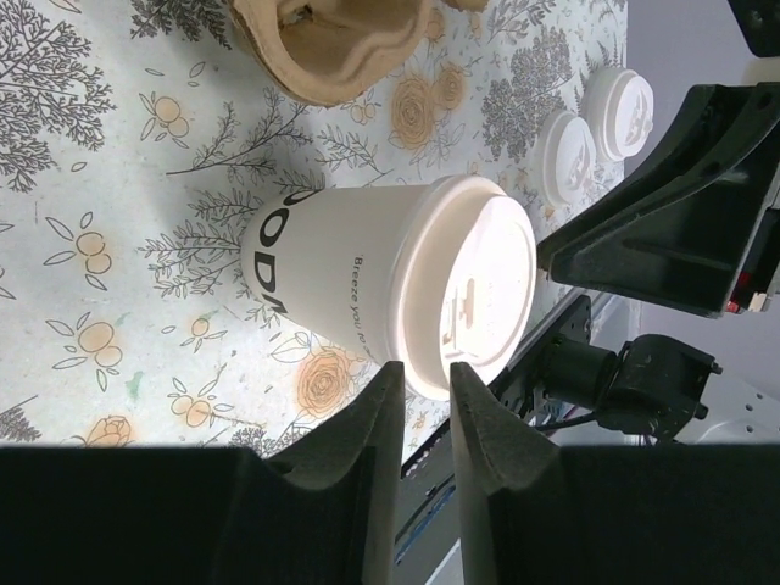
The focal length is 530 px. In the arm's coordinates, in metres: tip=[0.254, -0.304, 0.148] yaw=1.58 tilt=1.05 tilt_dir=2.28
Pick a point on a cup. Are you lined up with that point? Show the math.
Cup: at (393, 267)
Where the gripper would land, going straight down: (180, 288)
Error right in the image ≈ 0.018 m
Error up in the image ≈ 0.021 m
Image right, in the arm's axes = (cos(yaw), sin(yaw)) = (cos(1.58), sin(1.58)) = (-0.009, 1.000)
Image up, in the arm's axes = (-sin(yaw), cos(yaw)) = (-1.000, -0.009)
Move = error right × image right + error up × image up = 0.018 × (-0.009, 1.000) + 0.021 × (-1.000, -0.009) = (-0.021, 0.018) m
Target = tip + move = (0.254, -0.304) + (-0.021, 0.018) = (0.233, -0.286) m
Length of the move = √((-0.021)² + 0.018²) = 0.028 m
Lined up (within 0.02 m)? 0.028 ≥ 0.02, so no
